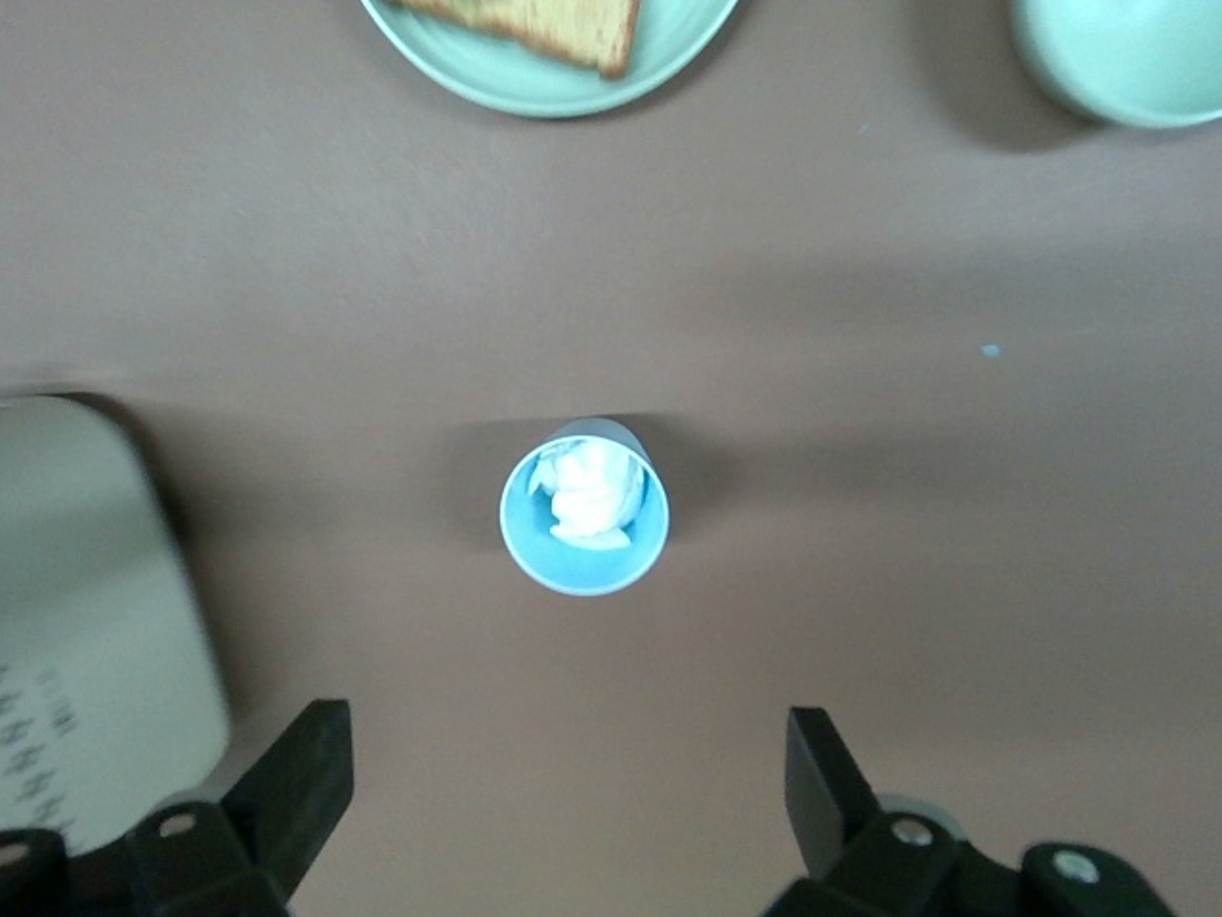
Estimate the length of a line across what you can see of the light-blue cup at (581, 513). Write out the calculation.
True size ≈ 8.3 cm
Edges: (511, 551), (656, 474)
Apparent size = sqrt((656 - 511)^2 + (551 - 474)^2) = 164 px
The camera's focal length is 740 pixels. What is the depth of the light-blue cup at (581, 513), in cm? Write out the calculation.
Depth = focal length * true size / apparent size = 740 * 8.3 / 164 = 37.5 cm
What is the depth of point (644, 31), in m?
0.34
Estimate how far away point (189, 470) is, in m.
0.42
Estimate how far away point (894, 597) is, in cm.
43.2
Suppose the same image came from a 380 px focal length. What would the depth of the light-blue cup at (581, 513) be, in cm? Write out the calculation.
Depth = focal length * true size / apparent size = 380 * 8.3 / 164 = 19.2 cm
